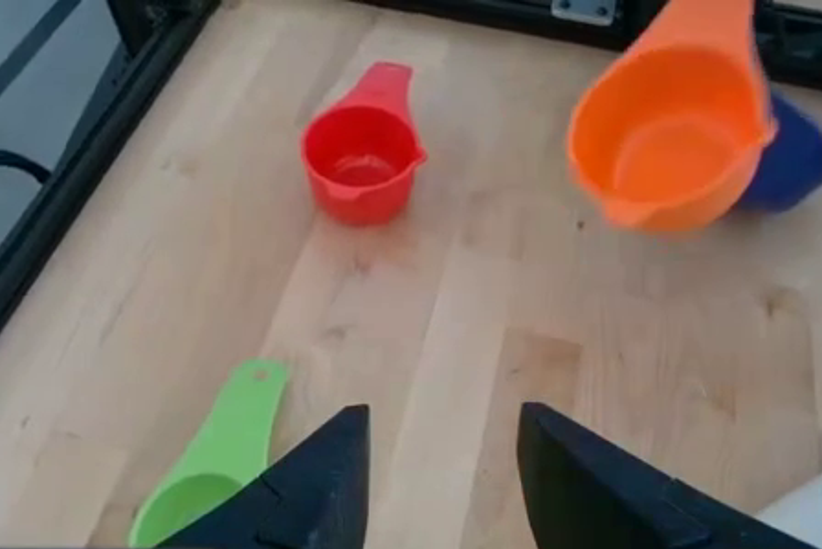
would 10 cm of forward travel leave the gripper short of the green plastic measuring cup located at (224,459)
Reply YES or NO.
YES.
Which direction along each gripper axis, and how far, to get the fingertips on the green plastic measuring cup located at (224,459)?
The hand-frame displacement from the fingertips to the green plastic measuring cup located at (224,459) is 9.5 cm to the left, 10.3 cm down and 15.9 cm forward.
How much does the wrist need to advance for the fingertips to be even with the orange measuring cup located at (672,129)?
Approx. 19.3 cm.
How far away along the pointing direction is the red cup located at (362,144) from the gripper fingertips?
About 32.7 cm, forward only.
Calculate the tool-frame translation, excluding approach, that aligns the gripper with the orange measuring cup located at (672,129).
The sideways and vertical offset from the gripper's axis to the orange measuring cup located at (672,129) is 11.8 cm to the right and 5.2 cm up.
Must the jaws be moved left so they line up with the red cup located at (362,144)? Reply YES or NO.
YES.
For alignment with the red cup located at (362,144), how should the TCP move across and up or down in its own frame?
The alignment correction needed for the red cup located at (362,144) in gripper coordinates is 3.3 cm to the left and 4.1 cm up.
